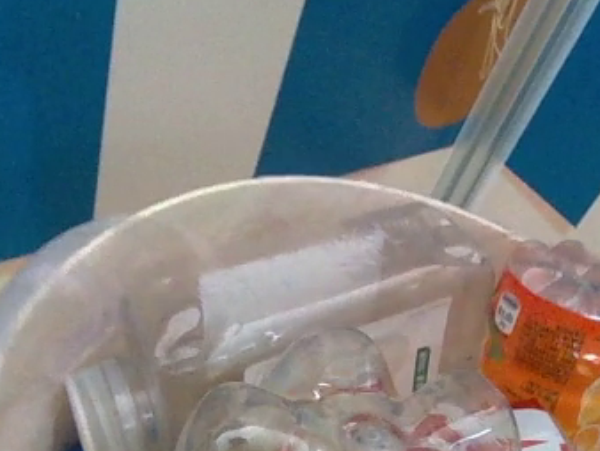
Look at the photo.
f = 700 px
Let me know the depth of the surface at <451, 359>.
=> The depth is 11.3 inches.
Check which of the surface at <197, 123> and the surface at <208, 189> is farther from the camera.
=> I think the surface at <197, 123>.
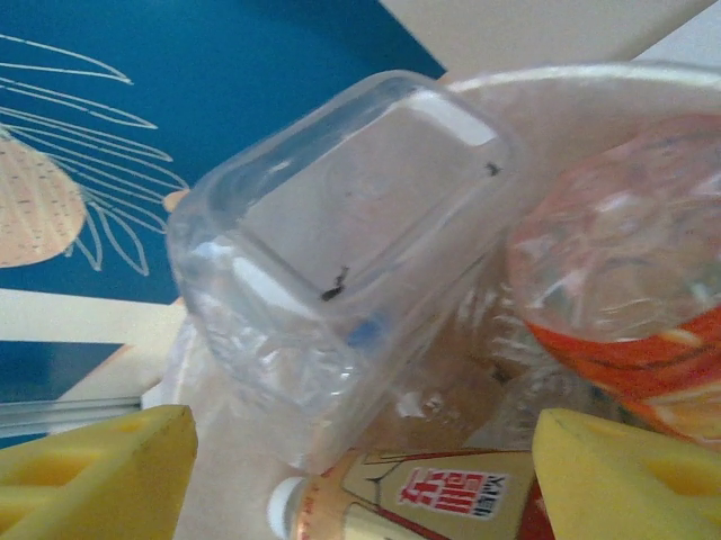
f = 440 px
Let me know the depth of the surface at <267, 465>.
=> The depth is 8.7 inches.
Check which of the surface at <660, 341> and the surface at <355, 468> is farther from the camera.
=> I think the surface at <355, 468>.
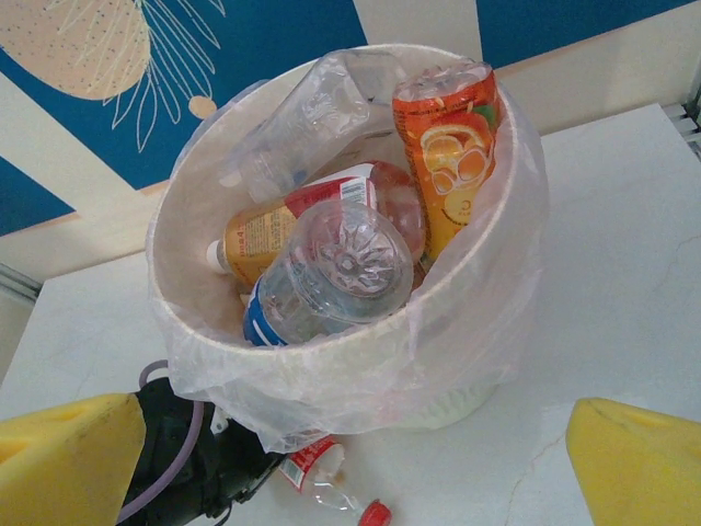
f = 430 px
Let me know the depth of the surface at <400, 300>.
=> The depth is 8.4 inches.
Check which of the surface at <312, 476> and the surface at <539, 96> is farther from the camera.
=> I think the surface at <539, 96>.
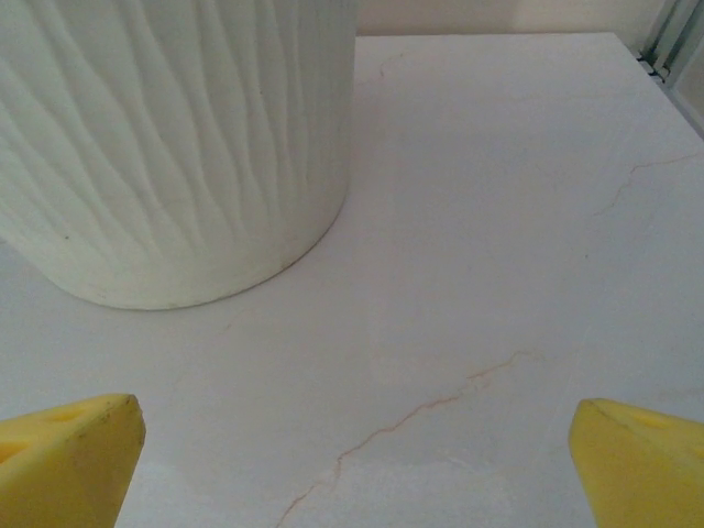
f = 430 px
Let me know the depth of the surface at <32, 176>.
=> The depth is 6.2 inches.
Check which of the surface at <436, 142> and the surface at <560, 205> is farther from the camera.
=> I think the surface at <436, 142>.
